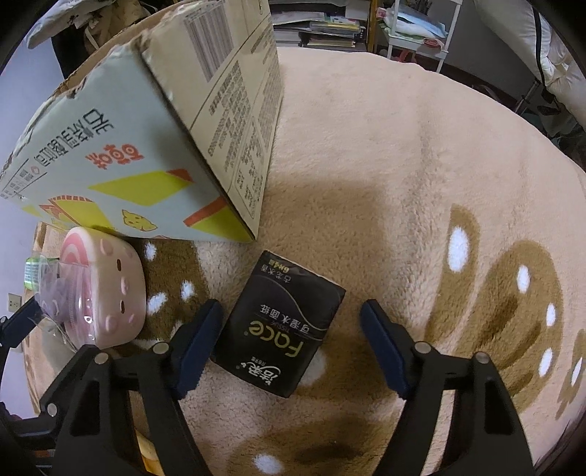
At what distance from the camera does the surface at (347,312) appear? Give it in centimetres. Digits only.
Answer:
11.7
What is the distance between the camera and the surface at (448,160)? Give it in centimetres. Digits only.
Answer:
13.3
The surface at (451,335) — depth? Give it in centimetres. Digits only.
Answer:
10.4
Camera distance of the surface at (189,189)? Give it in centimetres. Digits only.
Answer:
7.2
Check whether the distance from the camera to the surface at (399,110) is below 10 centimetres. Return a boolean.
Answer:
False
From the camera, how far is the surface at (154,270)? Give it in centimetres. Digits only.
Answer:
13.5
I need the actual distance from the surface at (154,270) to the surface at (448,160), not the on-screen one. Give it in centimetres. Digits only.
Answer:
22.9
what is distance between the surface at (347,312) and the surface at (449,250)
Give it in centimetres. Digits only.
Answer:
7.6
